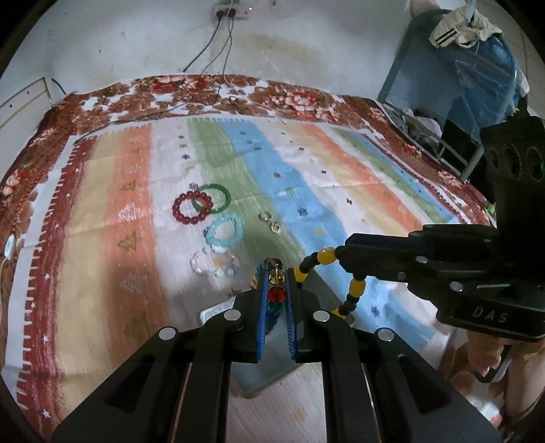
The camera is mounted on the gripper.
- From where this photo was taken, how far away is the spot at pixel 399,125? [mm]
- 1153mm
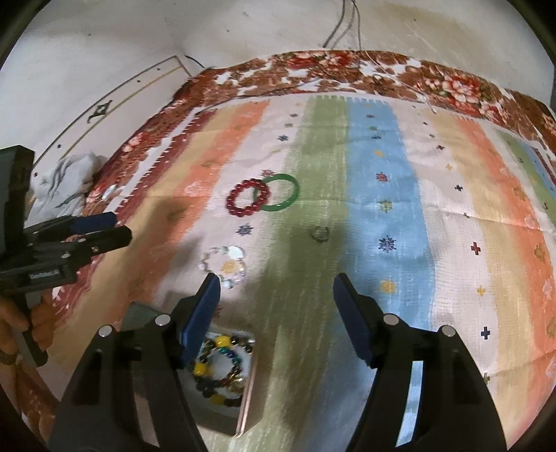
- From where this photo was taken, how far away is the spot at pixel 164,210? [mm]
- 353mm
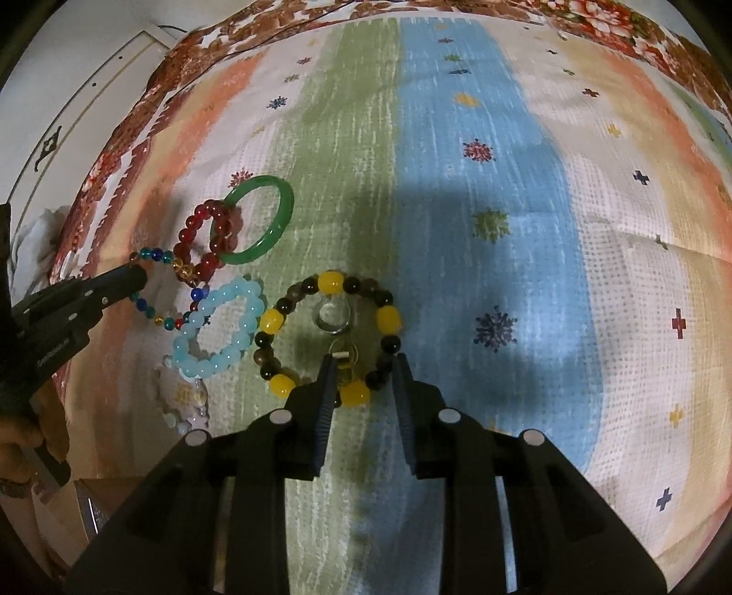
- From where this photo was taken, how far away is the spot at pixel 302,225? [mm]
- 176mm
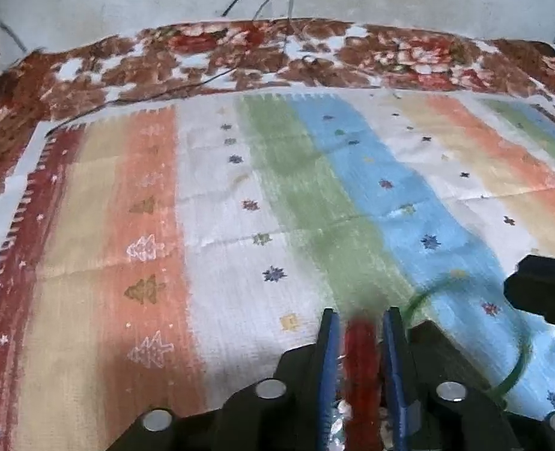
- From where this photo was taken, how far away is the spot at pixel 506,166? [mm]
- 558mm
